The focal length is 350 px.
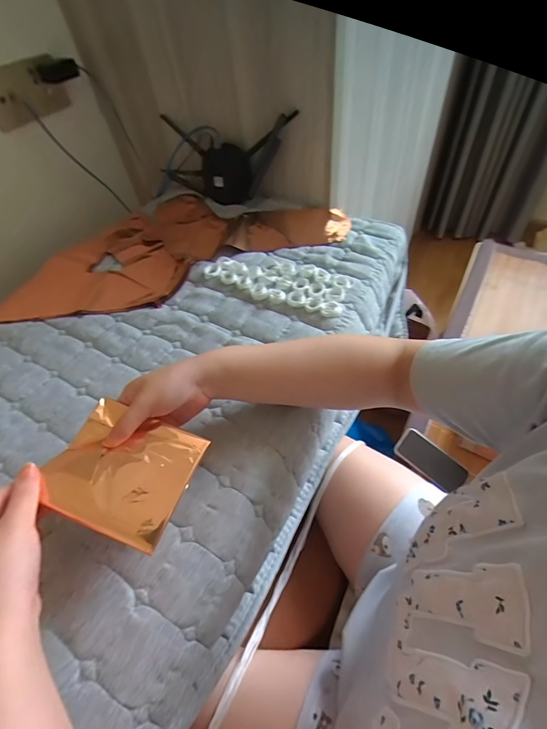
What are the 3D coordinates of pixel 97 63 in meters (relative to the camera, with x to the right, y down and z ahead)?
(-0.363, -0.622, 0.728)

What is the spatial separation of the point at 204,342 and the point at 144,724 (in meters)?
0.414

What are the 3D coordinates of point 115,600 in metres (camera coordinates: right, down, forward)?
(-0.153, 0.229, 0.341)

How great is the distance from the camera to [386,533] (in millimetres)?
536

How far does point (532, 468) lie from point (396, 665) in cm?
18.3

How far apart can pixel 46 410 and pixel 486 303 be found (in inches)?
44.93

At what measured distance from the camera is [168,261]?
0.676 m

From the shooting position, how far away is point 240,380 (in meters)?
0.399

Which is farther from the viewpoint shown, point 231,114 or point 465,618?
point 231,114

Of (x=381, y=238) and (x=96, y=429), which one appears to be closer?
(x=96, y=429)

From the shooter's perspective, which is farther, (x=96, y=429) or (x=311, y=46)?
(x=311, y=46)

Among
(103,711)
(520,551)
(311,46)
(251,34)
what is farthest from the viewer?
(251,34)

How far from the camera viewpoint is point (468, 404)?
13.20 inches

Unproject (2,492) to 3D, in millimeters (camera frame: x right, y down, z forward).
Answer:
(-242, 115, 316)

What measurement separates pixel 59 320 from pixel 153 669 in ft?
1.659

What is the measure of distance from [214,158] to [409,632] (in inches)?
31.34

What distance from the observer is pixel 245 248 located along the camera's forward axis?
0.649 meters

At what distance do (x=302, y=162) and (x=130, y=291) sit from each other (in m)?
0.395

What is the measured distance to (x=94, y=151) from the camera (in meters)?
0.852

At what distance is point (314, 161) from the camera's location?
631mm

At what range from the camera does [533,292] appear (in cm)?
106.7

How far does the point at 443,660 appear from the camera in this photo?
0.236 metres

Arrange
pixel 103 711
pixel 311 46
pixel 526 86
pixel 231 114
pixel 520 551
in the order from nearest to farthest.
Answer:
pixel 520 551, pixel 103 711, pixel 311 46, pixel 231 114, pixel 526 86
